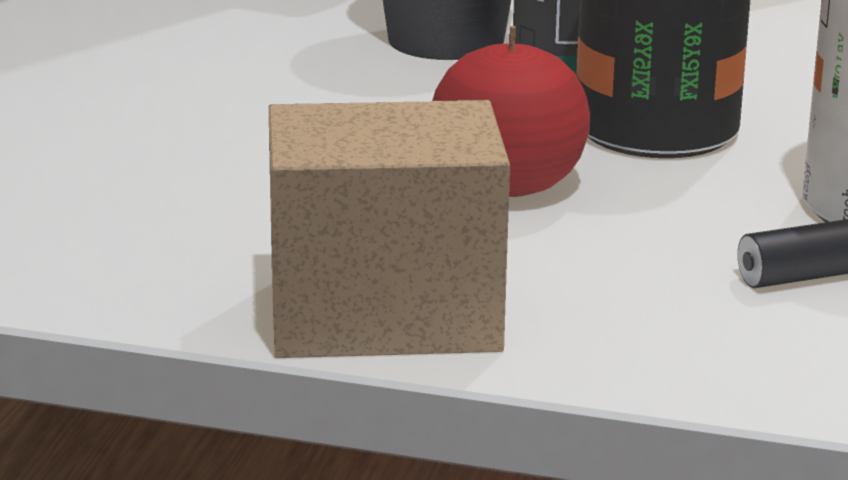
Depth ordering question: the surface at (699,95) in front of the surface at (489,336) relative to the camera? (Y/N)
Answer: N.
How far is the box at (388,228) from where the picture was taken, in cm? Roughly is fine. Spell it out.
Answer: Seventy centimetres.
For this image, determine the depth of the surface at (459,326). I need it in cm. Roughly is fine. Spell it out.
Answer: Seventy-two centimetres.
